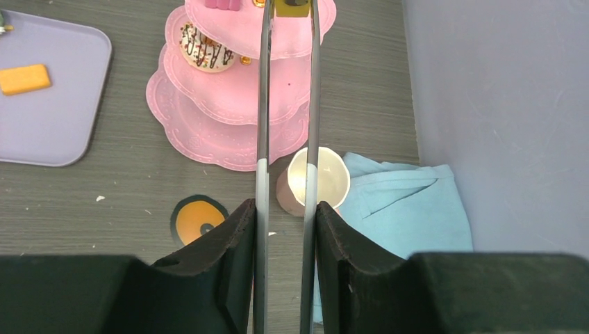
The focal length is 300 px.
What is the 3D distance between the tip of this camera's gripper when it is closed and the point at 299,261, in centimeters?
32.4

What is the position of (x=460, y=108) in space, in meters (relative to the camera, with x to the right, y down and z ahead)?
(0.284, -0.104, 0.501)

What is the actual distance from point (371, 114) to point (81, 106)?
1.527ft

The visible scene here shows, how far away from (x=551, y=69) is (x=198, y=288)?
19.06 inches

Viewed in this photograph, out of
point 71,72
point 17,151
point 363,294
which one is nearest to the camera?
point 363,294

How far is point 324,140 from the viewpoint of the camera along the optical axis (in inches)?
20.24

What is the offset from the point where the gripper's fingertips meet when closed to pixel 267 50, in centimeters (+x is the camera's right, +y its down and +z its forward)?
(-1.0, -8.3, 1.3)

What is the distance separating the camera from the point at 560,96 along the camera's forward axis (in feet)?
1.17

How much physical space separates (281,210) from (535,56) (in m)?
0.40

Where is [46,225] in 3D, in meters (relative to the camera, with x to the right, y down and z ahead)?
(-0.313, 0.071, 0.382)

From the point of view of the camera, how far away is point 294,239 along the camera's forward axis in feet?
1.50

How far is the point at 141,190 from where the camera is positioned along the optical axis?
421 millimetres

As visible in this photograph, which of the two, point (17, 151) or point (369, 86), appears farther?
point (369, 86)

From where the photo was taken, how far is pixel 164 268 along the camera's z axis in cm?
6.6

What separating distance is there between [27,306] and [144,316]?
0.050ft

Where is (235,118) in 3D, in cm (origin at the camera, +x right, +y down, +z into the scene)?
(-6.8, -6.3, 36.4)

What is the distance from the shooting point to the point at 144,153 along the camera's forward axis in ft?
1.43

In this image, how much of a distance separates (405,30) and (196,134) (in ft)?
1.64

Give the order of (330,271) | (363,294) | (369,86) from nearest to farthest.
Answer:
(363,294), (330,271), (369,86)

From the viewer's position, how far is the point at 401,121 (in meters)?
0.57

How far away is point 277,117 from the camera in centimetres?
37.9

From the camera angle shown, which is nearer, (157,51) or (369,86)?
(157,51)

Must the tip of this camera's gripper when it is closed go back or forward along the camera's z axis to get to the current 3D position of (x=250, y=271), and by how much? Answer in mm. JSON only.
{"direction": "back", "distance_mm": 23}

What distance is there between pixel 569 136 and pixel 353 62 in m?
0.35

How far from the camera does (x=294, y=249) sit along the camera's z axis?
1.489ft

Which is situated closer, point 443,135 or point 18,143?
point 18,143

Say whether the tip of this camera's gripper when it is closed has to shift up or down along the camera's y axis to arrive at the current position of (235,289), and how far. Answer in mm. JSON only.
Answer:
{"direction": "down", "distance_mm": 19}
